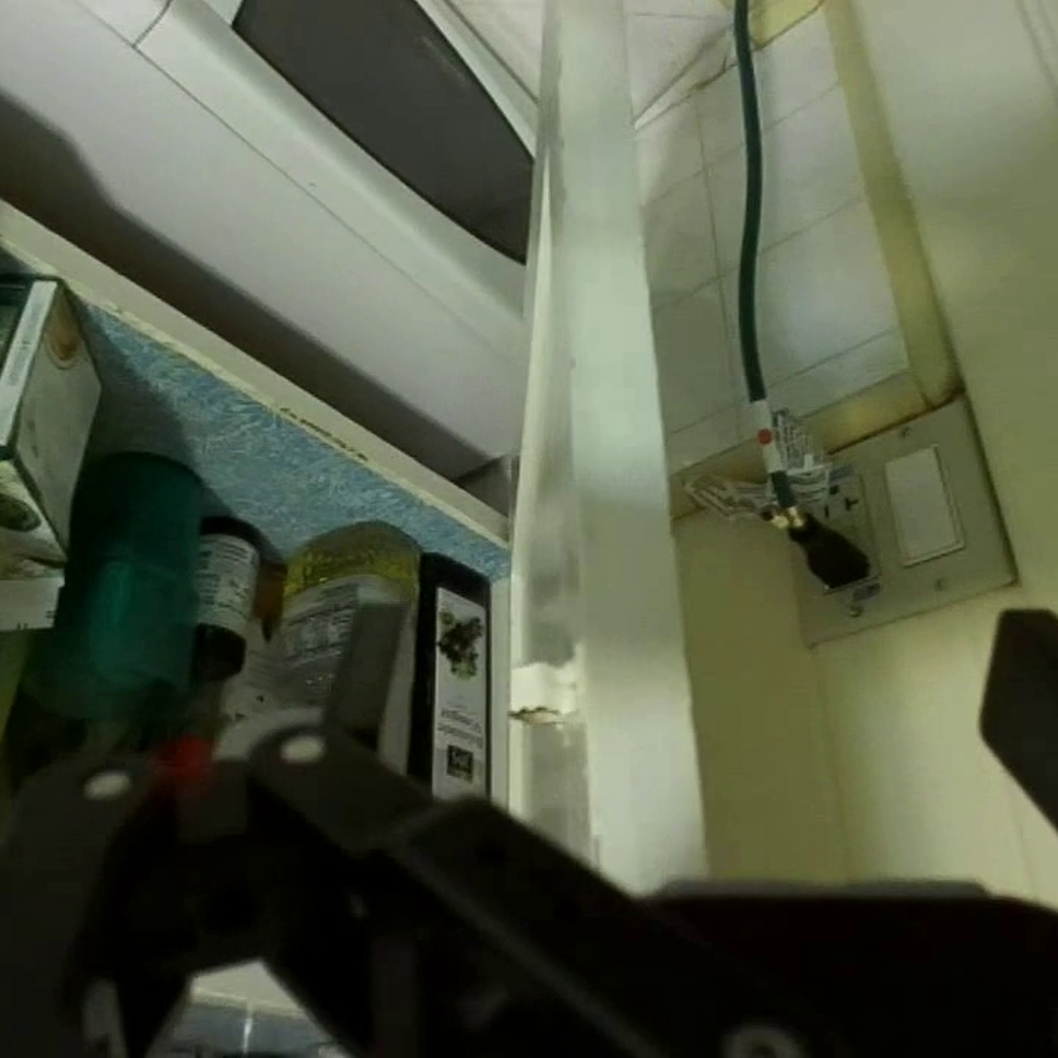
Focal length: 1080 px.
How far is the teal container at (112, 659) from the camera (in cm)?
64.6
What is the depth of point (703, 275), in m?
0.743
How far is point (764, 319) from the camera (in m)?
0.690
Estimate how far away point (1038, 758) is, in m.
0.144
